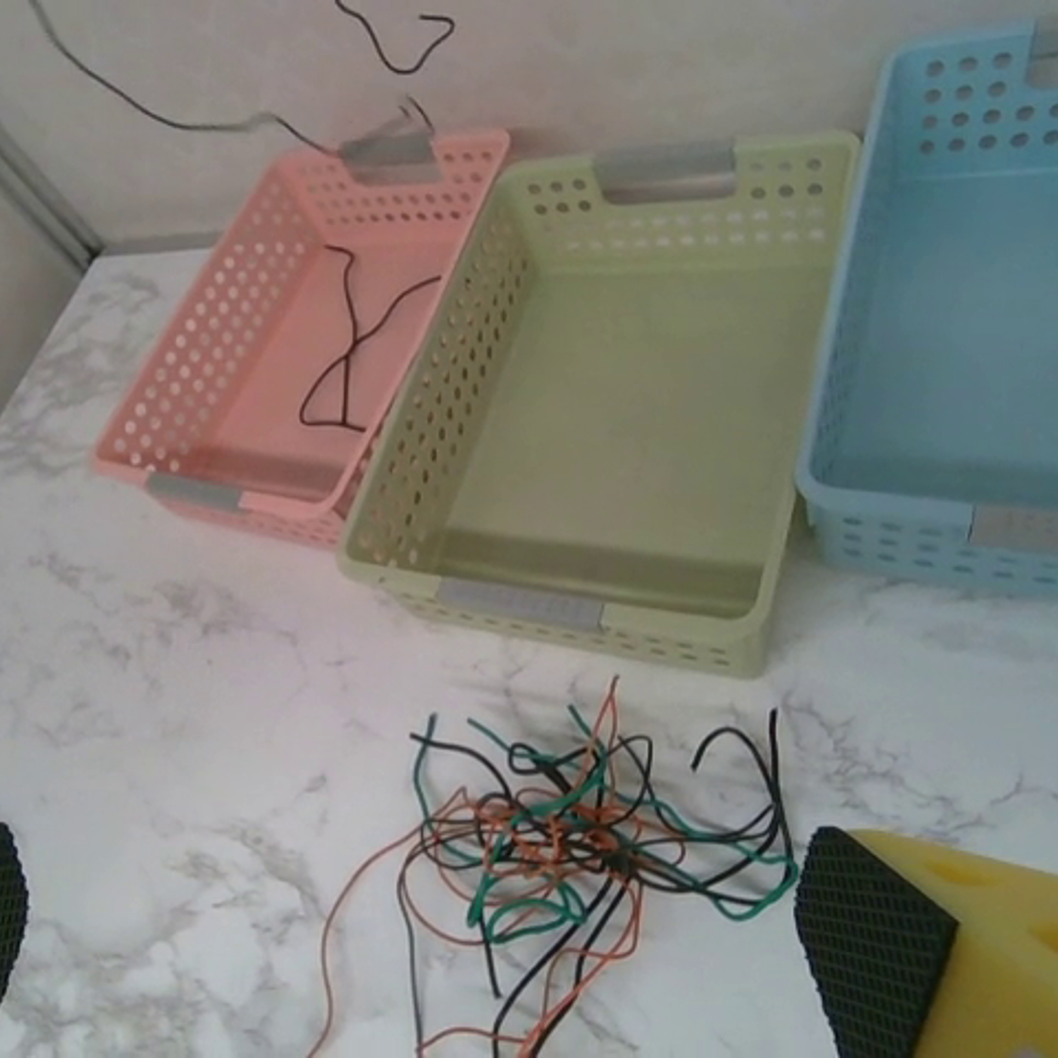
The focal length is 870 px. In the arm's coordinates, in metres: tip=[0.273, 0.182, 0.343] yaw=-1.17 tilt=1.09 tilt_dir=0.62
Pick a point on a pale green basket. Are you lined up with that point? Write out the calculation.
Pale green basket: at (578, 479)
Where the gripper would land if lowered straight down: (732, 1051)
Gap right in the picture ≈ -0.030 m
Gap up in the picture ≈ 0.288 m
Picture right, in the arm's axes = (cos(yaw), sin(yaw)) = (cos(-1.17), sin(-1.17)) = (0.390, -0.921)
Picture up, in the arm's axes = (-sin(yaw), cos(yaw)) = (0.921, 0.390)
Move = gap right * picture right + gap up * picture up = -0.030 * (0.390, -0.921) + 0.288 * (0.921, 0.390) = (0.254, 0.140) m
New position = tip + move = (0.273, 0.182) + (0.254, 0.140) = (0.527, 0.322) m
Length of the move = sqrt(0.254^2 + 0.140^2) = 0.290 m
Lined up (within 0.02 m)? 0.290 >= 0.02, so no
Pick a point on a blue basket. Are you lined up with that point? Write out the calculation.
Blue basket: at (957, 450)
Where the gripper would land if lowered straight down: (732, 1051)
Gap right in the picture ≈ 0.155 m
Gap up in the picture ≈ 0.251 m
Picture right, in the arm's axes = (cos(yaw), sin(yaw)) = (cos(-1.17), sin(-1.17)) = (0.390, -0.921)
Picture up, in the arm's axes = (-sin(yaw), cos(yaw)) = (0.921, 0.390)
Move = gap right * picture right + gap up * picture up = 0.155 * (0.390, -0.921) + 0.251 * (0.921, 0.390) = (0.292, -0.045) m
New position = tip + move = (0.273, 0.182) + (0.292, -0.045) = (0.565, 0.137) m
Length of the move = sqrt(0.292^2 + (-0.045)^2) = 0.295 m
Lined up (within 0.02 m)? 0.295 >= 0.02, so no
